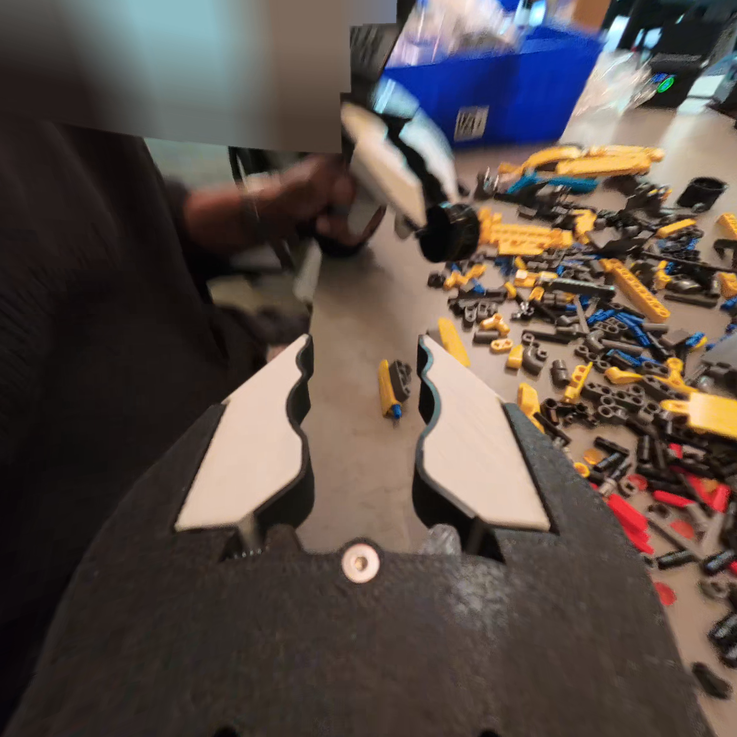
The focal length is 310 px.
what is distance between pixel x=346, y=337 and pixel x=328, y=384
A: 4.4 centimeters
B: 9.4 centimeters
C: 6.4 centimeters
D: 13.9 centimeters
A
Which is the more faraway one, pixel x=148, y=171 or pixel x=137, y=363?
A: pixel x=148, y=171
B: pixel x=137, y=363
A
quick q: pixel x=167, y=680 farther from cam than pixel x=328, y=384?
A: No
B: Yes
A
What is the Euclidean distance between pixel x=137, y=363 and pixel x=148, y=171?
A: 12.9 centimeters
B: 4.3 centimeters
C: 6.2 centimeters
D: 9.0 centimeters
A
What's the depth to pixel x=123, y=278?
A: 28.8 centimeters
B: 17.1 centimeters
B
How far does pixel x=583, y=585 sit from pixel x=167, y=680?
A: 3.6 centimeters
B: 6.5 centimeters
C: 20.7 centimeters
D: 11.6 centimeters
B
Pixel x=346, y=337 and pixel x=583, y=585: which one is nearer to the camera?
A: pixel x=346, y=337
B: pixel x=583, y=585
B
